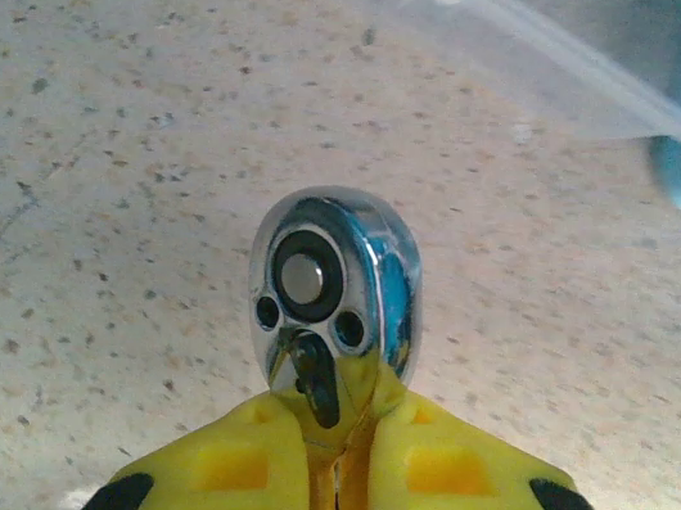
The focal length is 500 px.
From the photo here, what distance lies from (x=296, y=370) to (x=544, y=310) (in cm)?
13.3

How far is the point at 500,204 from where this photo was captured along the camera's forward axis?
0.570 ft

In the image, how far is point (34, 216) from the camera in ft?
0.416

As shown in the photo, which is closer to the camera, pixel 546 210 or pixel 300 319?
pixel 300 319

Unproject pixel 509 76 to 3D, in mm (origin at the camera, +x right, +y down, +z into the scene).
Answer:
(59, -62, 172)

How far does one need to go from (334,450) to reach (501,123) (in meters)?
0.135

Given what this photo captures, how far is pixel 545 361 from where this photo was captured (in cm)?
18.3

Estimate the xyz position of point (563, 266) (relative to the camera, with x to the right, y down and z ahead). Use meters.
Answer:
(0.082, 0.004, 0.184)

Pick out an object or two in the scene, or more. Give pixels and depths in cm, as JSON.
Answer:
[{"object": "ratchet", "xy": [329, 299], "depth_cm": 7.1}]

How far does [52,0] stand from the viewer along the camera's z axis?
126mm

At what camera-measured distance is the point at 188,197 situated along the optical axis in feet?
0.457

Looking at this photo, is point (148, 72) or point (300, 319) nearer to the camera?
point (300, 319)

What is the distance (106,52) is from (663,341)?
8.82 inches

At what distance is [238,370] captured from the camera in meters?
0.146

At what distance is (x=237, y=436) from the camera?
0.073 metres

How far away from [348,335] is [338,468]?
21 mm

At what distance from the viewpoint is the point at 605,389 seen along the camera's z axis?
7.60 inches

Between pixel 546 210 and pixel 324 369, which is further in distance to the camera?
pixel 546 210
